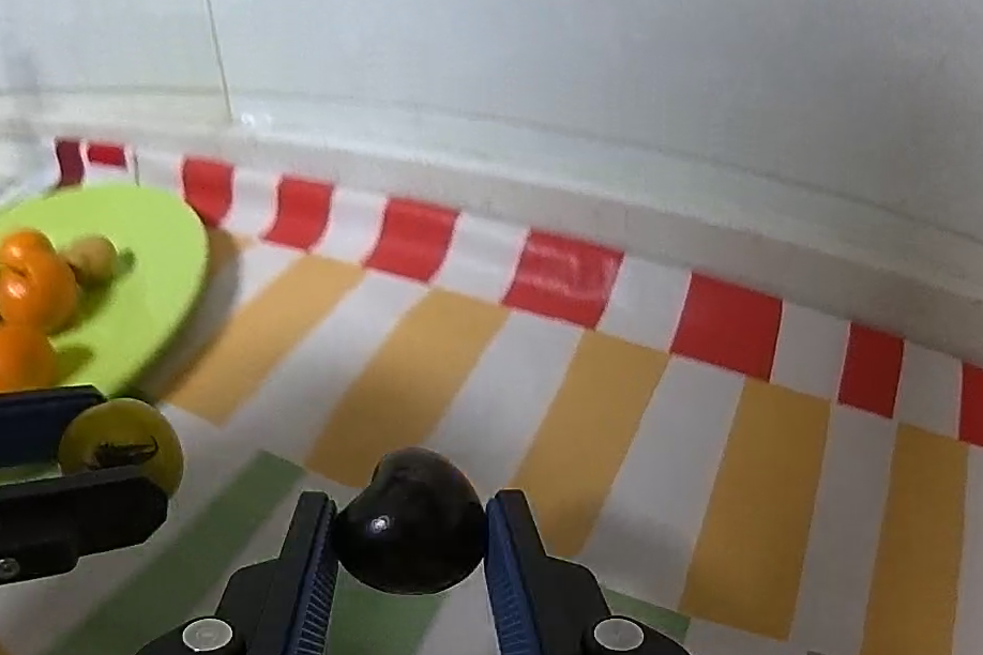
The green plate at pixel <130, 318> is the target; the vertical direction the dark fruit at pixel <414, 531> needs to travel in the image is up.
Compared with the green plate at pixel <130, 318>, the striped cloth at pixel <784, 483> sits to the right in the photo.
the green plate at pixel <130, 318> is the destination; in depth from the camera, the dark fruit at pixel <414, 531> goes farther
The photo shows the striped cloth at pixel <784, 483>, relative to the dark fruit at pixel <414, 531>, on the right.
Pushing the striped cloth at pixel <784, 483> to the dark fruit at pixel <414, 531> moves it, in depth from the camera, closer
